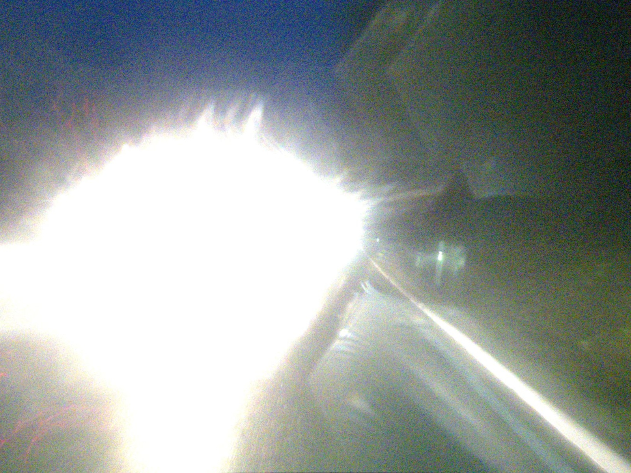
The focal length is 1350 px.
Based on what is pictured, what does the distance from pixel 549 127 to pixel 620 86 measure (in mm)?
9355

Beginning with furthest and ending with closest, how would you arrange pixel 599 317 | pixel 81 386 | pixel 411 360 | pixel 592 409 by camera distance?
pixel 599 317
pixel 411 360
pixel 81 386
pixel 592 409

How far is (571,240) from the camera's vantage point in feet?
80.6

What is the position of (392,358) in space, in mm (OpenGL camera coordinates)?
(825, -1294, -14392)

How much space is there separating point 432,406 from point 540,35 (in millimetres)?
30109

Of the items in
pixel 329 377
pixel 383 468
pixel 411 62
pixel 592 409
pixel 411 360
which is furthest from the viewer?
pixel 411 62

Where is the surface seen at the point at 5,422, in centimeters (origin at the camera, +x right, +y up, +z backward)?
(-221, -132, -969)

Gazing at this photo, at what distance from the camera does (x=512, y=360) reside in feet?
42.3

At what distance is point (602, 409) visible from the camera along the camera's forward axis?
31.6ft

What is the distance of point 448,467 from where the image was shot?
26.8 ft

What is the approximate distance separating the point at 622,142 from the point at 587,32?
18.4 feet

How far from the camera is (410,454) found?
854 centimetres

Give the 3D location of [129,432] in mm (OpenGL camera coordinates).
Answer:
(-1260, -1326, -9185)

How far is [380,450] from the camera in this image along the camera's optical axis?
8648 mm

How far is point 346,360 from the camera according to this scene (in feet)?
45.3

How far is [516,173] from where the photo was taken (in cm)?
4415

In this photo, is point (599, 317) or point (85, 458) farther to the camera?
point (599, 317)

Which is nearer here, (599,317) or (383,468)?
(383,468)

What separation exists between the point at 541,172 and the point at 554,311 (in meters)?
20.5

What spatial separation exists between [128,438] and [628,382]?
4688 mm

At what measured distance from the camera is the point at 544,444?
8.94 m

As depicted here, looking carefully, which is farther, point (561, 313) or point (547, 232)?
point (547, 232)

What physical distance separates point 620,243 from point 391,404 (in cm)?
911
